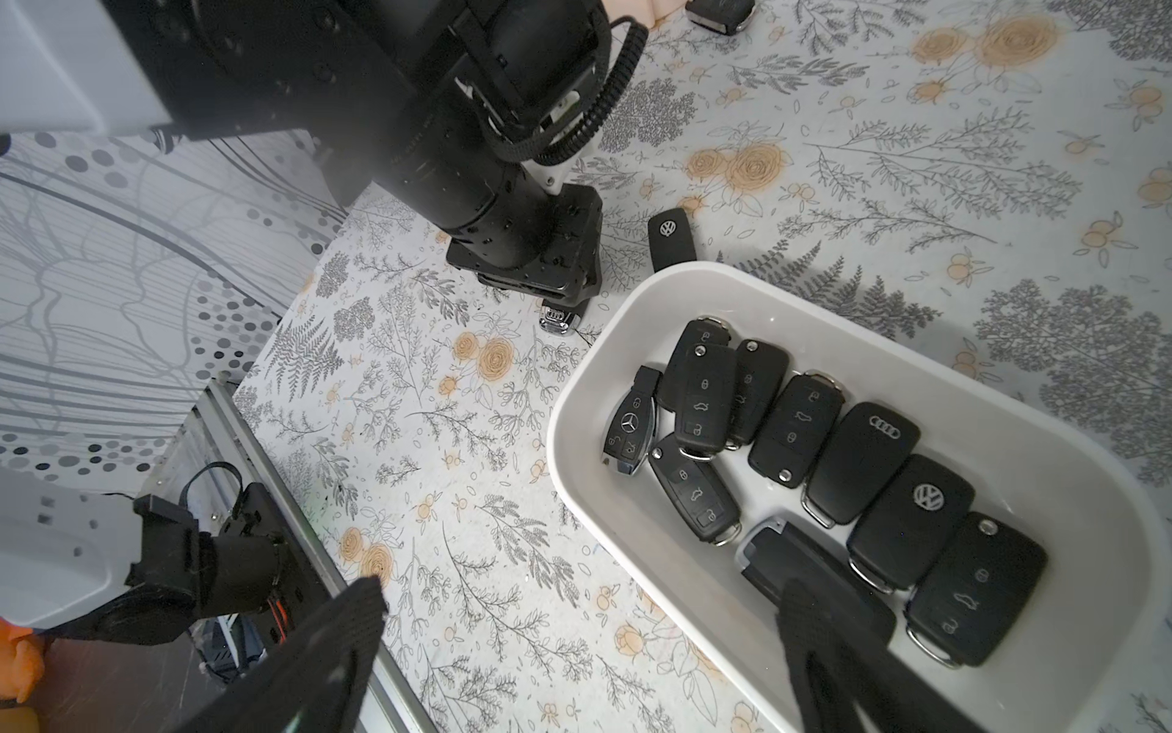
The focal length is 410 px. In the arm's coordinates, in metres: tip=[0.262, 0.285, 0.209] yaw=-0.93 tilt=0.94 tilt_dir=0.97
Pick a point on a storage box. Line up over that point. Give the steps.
Storage box: at (575, 413)
Going straight down, the gripper lands at: (704, 573)
Gap right in the image ~ -0.068 m
Gap up in the image ~ 0.091 m
Image right, in the arm's axes = (cos(yaw), sin(yaw)) = (cos(-0.93), sin(-0.93)) = (0.598, -0.802)
Image up, in the arm's axes = (-sin(yaw), cos(yaw)) = (0.802, 0.598)
Move = gap right * image right + gap up * image up = -0.068 * (0.598, -0.802) + 0.091 * (0.802, 0.598) = (0.032, 0.109) m
New position = tip + move = (0.262, 0.285) + (0.032, 0.109) = (0.294, 0.394) m
Length of the move = sqrt(0.032**2 + 0.109**2) = 0.114 m
Lined up already (within 0.02 m)? 0.114 >= 0.02, so no
